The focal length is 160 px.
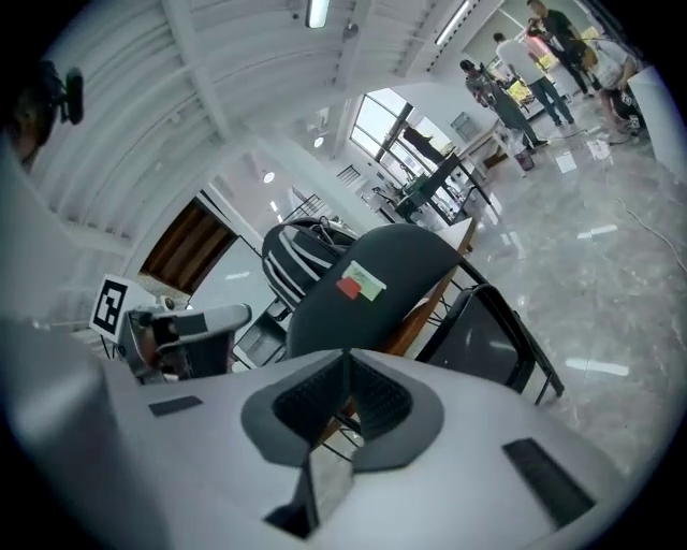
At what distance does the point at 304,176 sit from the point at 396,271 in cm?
163.3

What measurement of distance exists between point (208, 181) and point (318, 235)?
2.10m

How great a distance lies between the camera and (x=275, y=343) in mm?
2309

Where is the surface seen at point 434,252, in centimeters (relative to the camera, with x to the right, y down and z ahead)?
(19.7, -3.8, 32.8)

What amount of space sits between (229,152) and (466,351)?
2.41 metres

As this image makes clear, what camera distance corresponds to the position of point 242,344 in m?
2.19

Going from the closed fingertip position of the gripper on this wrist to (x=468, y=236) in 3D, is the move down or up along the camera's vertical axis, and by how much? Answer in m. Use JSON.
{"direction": "up", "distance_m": 0.157}

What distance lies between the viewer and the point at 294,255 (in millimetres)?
378

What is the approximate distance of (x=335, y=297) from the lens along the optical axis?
1.029ft

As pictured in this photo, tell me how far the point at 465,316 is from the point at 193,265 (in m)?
3.09

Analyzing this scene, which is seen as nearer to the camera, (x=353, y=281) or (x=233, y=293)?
(x=353, y=281)

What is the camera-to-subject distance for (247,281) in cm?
186.9

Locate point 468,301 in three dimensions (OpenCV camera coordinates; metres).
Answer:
(0.248, 0.062, 0.275)

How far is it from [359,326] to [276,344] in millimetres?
2509

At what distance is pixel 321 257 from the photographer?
369 mm

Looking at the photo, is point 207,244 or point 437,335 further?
point 207,244

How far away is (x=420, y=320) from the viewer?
347mm

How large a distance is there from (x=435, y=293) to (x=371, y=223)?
1.30m

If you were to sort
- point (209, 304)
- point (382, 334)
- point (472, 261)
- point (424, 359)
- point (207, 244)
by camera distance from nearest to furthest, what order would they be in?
point (424, 359) < point (382, 334) < point (472, 261) < point (209, 304) < point (207, 244)

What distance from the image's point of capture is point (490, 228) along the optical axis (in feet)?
4.69

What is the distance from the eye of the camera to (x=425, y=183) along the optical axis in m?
1.38

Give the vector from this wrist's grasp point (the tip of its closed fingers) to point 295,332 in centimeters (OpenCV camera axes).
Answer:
(-8.6, 6.6, 18.7)

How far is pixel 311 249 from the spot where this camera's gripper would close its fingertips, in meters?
0.29

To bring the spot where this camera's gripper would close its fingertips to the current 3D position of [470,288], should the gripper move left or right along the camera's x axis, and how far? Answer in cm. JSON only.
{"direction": "right", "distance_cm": 27.9}

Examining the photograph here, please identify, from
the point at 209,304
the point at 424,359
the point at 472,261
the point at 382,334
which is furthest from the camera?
the point at 209,304

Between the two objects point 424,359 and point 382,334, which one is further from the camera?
point 382,334

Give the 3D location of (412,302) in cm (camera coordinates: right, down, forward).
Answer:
(14.3, 6.7, 32.3)
